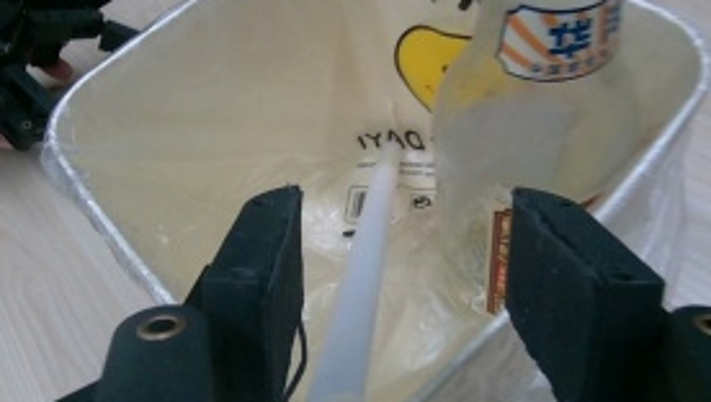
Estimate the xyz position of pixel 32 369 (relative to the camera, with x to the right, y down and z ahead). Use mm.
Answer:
(-169, 88, 293)

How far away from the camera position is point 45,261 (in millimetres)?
331

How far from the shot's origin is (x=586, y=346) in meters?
0.07

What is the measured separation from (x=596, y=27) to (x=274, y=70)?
148 mm

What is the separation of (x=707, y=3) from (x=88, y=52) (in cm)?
44.2

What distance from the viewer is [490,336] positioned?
10.6cm

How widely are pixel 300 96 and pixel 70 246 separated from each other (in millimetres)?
177

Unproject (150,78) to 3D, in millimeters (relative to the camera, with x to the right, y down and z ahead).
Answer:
(-75, -45, 206)

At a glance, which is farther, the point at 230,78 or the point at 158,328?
the point at 230,78

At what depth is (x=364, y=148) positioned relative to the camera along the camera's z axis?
1.041 feet

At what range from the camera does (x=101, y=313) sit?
12.03 inches

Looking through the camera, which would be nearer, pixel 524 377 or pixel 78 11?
pixel 524 377

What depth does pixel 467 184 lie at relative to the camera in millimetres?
182

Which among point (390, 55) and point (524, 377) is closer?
point (524, 377)

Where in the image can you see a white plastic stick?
(359, 271)

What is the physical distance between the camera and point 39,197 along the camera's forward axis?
36.1cm

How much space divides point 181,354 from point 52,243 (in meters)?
0.32

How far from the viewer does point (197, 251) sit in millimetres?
199
